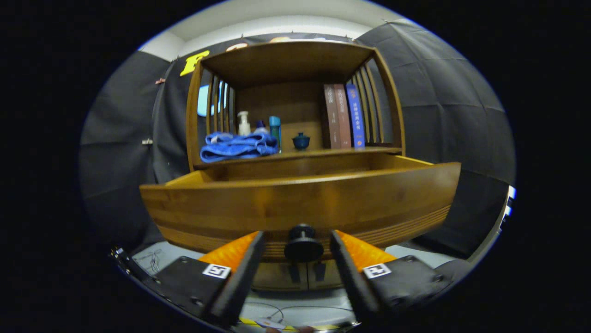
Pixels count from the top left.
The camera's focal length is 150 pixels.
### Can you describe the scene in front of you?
A wooden cabinet with an open shelf stands in front of you, and its wide drawer is pulled out towards your gripper. The shelf holds a cloth, some bottles, a small lidded pot and a few upright books. Dark sheeting hangs around the cabinet.

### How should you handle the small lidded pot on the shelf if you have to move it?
Grip it gently around the body and keep it upright so the lid doesn't slide off.

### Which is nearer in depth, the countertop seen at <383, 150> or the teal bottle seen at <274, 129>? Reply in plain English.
the countertop

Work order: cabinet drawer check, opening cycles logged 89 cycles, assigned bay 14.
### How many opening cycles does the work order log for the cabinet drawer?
The work order logs 89 cycles for the cabinet drawer.

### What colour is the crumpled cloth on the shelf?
Bright blue

